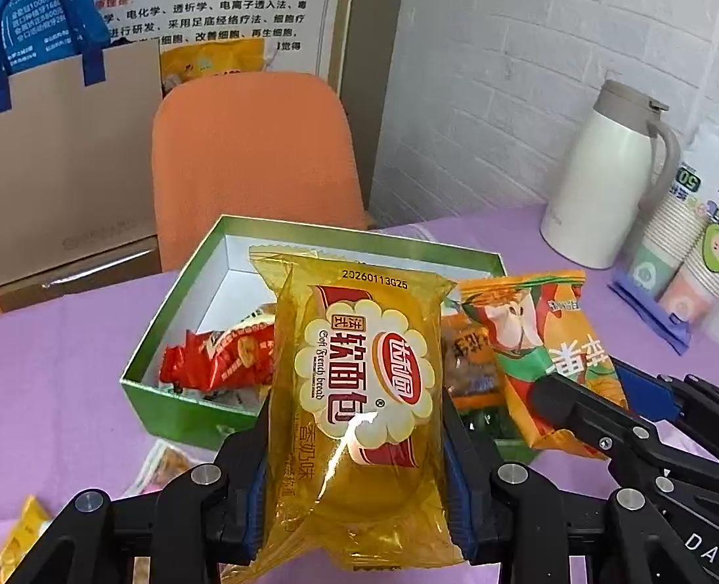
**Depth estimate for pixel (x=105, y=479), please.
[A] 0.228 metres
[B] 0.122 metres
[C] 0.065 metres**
A

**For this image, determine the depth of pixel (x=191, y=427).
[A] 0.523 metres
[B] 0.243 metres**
B

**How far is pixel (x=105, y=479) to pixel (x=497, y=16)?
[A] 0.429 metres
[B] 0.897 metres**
B

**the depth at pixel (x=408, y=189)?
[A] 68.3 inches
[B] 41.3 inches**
B

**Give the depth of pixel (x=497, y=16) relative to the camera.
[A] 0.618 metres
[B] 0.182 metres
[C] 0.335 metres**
A

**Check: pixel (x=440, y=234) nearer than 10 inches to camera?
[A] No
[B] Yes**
A

